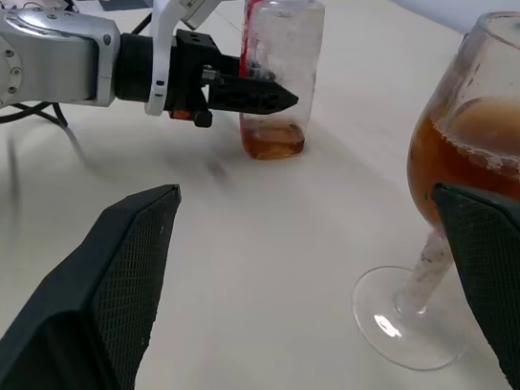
<question>Next, the distance between the drink @ (270,139) and the bottle @ (284,17). (in inches) Tell me briefly.</question>
<answer>Around 4.2 inches, point to point.</answer>
<question>Estimate depth: the bottle @ (284,17). (in inches) Answer in a sentence.</question>
<answer>The bottle @ (284,17) sits about 11.3 inches away.</answer>
<question>real length of the drink @ (270,139) (inches)? Answer in a sentence.</question>
<answer>It's about 2.3 inches long.</answer>
<question>depth from camera for the drink @ (270,139)
(in inches) Tell me briefly.</question>
<answer>13.5 inches or so.</answer>
